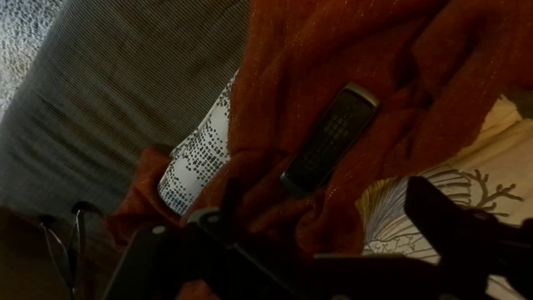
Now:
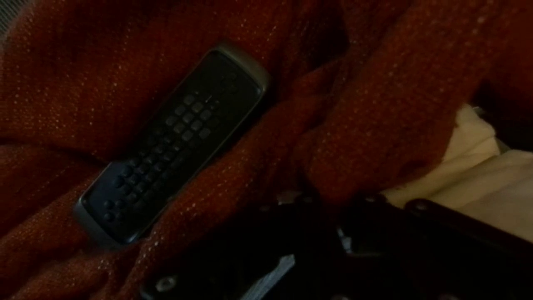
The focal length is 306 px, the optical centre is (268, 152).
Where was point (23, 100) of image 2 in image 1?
[257, 130]
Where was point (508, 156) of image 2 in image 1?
[521, 124]
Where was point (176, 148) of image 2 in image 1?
[331, 143]
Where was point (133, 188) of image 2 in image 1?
[311, 165]
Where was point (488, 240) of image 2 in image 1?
on the gripper
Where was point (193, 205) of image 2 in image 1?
[349, 172]
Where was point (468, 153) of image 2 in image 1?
[498, 124]
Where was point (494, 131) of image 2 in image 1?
[515, 107]
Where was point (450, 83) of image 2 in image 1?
[474, 112]
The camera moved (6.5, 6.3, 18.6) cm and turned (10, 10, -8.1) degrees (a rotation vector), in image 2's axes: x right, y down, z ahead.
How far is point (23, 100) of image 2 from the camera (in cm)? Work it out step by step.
In image 1: (257, 130)
Lens distortion: small
With the camera's turn undone = (257, 130) rotated by (-10, -10, 8.1) degrees = (202, 178)
Parallax in x = 202 - 23 = 179 px
Pixels from centre = 202 - 268 = -66 px
Depth = (focal length × move right - pixels from centre × move ahead) / parallax = (306 × 6.5 - (-66) × 18.6) / 179 = (1989 - (-1227.6)) / 179 = 3216.6 / 179 = 18.0 cm
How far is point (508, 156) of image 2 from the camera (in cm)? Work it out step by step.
In image 1: (521, 124)
Lens distortion: small
With the camera's turn undone = (521, 124) rotated by (-10, -10, 8.1) degrees = (441, 206)
Parallax in x = 441 - 508 = -67 px
Pixels from centre = 441 - 268 = 173 px
Depth = (focal length × move right - pixels from centre × move ahead) / parallax = (306 × 6.5 - 173 × 18.6) / (-67) = (1989 - 3217.8) / (-67) = -1228.8 / (-67) = 18.3 cm
